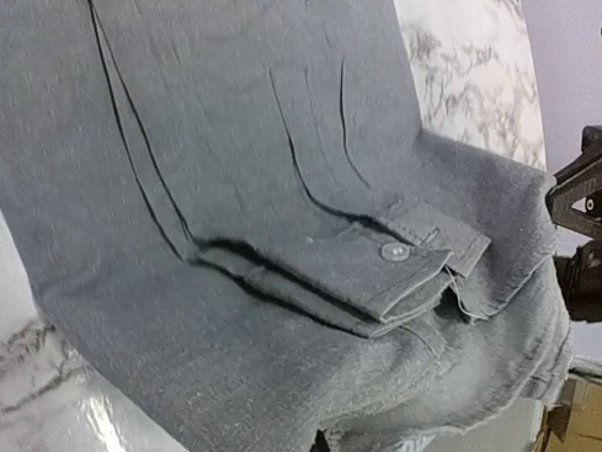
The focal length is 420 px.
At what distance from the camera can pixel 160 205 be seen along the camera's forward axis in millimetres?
157

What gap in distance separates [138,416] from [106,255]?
0.073 metres

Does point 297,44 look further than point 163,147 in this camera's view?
Yes

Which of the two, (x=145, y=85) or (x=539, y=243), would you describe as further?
(x=539, y=243)

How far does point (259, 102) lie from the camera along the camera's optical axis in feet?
0.606

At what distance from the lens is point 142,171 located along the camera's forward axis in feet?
0.497

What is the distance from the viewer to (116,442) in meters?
0.149

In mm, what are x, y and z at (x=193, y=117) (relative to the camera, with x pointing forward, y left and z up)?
(164, 44, 45)

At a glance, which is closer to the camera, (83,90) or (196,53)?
(83,90)

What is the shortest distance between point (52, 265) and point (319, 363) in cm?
9.9

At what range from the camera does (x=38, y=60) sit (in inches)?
4.72

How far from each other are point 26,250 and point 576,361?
78.5 cm

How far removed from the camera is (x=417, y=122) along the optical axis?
271mm

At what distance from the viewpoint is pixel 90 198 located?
0.138 metres

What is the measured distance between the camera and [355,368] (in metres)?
0.117

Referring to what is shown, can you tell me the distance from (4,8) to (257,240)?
140 mm

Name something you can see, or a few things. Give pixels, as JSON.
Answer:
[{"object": "sleeve cuff", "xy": [415, 264]}]

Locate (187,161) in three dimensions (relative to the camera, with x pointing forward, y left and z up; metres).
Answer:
(0.164, 0.046, 0.026)
